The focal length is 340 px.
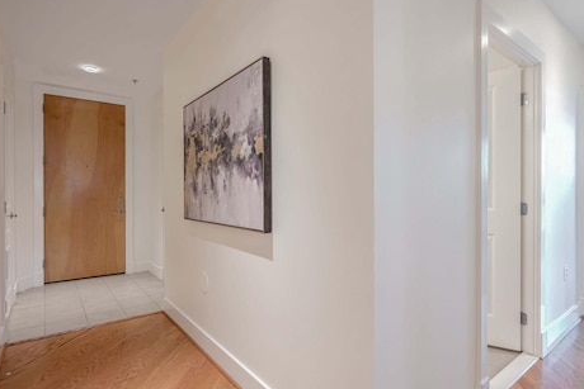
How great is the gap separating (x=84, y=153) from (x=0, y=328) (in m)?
2.42

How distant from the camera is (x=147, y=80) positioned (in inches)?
159

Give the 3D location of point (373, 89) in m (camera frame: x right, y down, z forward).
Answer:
(0.28, -0.36, 1.17)

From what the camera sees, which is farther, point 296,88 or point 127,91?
point 127,91

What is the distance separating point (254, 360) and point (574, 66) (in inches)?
134

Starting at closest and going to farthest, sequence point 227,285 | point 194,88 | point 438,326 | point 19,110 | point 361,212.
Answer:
point 361,212 → point 438,326 → point 227,285 → point 194,88 → point 19,110

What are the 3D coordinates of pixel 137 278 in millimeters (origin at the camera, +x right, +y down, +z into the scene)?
(-2008, 1087, 4369)

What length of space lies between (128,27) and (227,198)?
6.00 ft

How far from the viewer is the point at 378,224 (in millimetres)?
1185

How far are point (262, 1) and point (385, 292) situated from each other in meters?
1.52

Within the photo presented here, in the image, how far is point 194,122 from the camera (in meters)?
2.38

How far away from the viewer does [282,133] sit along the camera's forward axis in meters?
1.59

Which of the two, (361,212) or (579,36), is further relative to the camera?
(579,36)

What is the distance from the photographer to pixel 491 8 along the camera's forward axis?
69.8 inches

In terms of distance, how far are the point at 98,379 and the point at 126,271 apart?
276 centimetres

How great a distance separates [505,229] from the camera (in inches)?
92.4

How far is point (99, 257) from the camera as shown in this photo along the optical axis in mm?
4368

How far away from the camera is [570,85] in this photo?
2.80 meters

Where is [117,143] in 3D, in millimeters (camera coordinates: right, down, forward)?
(-2322, -674, 4457)

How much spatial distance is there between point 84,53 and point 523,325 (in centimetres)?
434

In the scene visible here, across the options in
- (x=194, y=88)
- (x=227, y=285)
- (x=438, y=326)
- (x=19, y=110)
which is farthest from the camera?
(x=19, y=110)

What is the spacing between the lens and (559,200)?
102 inches
